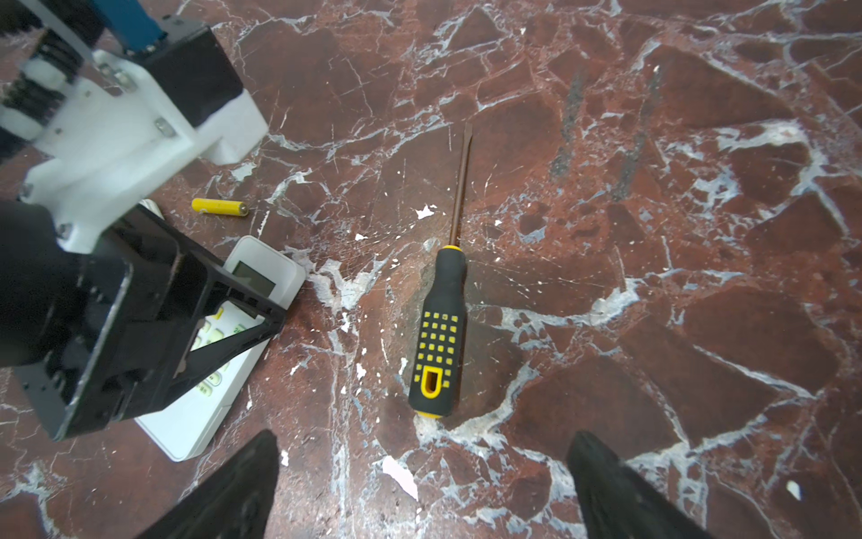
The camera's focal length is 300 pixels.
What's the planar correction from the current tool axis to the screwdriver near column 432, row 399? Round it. The gripper should go 1 centimeter to the right and 4 centimeters down.
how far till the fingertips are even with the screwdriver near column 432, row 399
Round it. I'd say 5 centimeters.
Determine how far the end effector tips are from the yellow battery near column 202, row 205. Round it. It's 24 centimeters.
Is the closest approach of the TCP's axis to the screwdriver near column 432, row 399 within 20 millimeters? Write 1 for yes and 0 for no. 0
